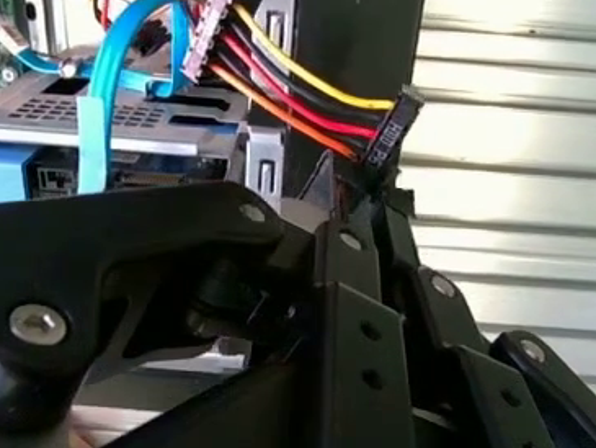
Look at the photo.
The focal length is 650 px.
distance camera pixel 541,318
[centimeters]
44.7 centimeters
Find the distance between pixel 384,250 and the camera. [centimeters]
14.2 centimeters
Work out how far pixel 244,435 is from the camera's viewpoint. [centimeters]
7.5 centimeters
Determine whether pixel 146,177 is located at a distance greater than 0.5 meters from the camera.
no
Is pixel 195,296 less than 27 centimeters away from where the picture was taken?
yes
